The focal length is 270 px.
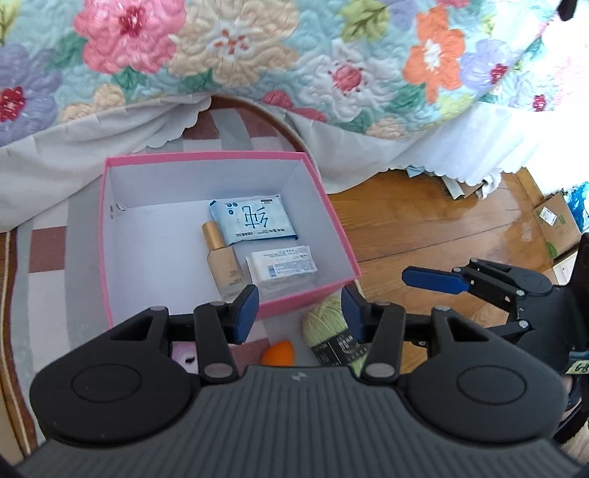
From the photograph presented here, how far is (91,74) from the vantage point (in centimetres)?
24.2

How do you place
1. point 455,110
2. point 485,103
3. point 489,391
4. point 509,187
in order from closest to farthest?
point 489,391, point 455,110, point 485,103, point 509,187

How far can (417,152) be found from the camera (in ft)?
2.075

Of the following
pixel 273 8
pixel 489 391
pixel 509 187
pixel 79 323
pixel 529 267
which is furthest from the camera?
pixel 509 187

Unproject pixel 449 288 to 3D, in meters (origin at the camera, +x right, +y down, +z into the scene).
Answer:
(0.126, 0.049, 0.200)

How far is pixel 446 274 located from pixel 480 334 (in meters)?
0.147

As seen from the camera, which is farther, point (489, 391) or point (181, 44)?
point (181, 44)

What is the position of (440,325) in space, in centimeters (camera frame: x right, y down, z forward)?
(4.8, 3.2, 7.9)

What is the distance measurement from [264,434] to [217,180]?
1.253 ft

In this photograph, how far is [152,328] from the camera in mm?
74

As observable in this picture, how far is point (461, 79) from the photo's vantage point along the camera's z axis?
367 mm

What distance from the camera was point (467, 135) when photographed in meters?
0.545

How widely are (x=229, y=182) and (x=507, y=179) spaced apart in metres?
1.773

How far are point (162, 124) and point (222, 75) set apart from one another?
0.500 feet

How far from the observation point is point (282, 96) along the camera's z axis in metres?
0.363

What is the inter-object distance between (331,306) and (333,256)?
0.070m

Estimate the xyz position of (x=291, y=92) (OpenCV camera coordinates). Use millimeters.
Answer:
(-9, -191, 352)

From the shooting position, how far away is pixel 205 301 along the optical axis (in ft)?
1.130

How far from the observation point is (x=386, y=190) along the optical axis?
65.6 cm

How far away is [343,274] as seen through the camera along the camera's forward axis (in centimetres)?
35.5

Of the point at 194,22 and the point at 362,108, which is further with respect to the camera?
the point at 362,108

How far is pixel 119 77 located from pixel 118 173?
136 mm

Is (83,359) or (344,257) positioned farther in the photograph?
(344,257)
